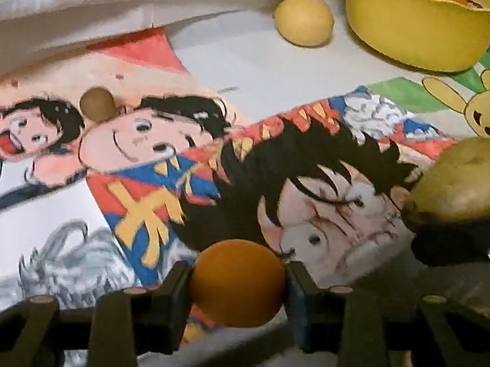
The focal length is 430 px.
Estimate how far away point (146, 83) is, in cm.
36.4
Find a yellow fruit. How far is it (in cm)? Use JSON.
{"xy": [302, 17], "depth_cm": 42.0}
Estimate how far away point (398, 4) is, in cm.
36.5
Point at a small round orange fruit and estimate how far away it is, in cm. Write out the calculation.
Pixel: (238, 278)
Opposite edges: (231, 326), (244, 240)
Apparent size = √((244 - 231)² + (326 - 240)²) = 87 px
Physical size ≈ 3.1 cm
Distance from the camera = focal length · physical size / apparent size = 430 · 3.1 / 87 = 15.3 cm
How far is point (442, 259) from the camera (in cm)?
16.2
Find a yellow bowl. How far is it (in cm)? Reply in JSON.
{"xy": [414, 29], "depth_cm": 37.6}
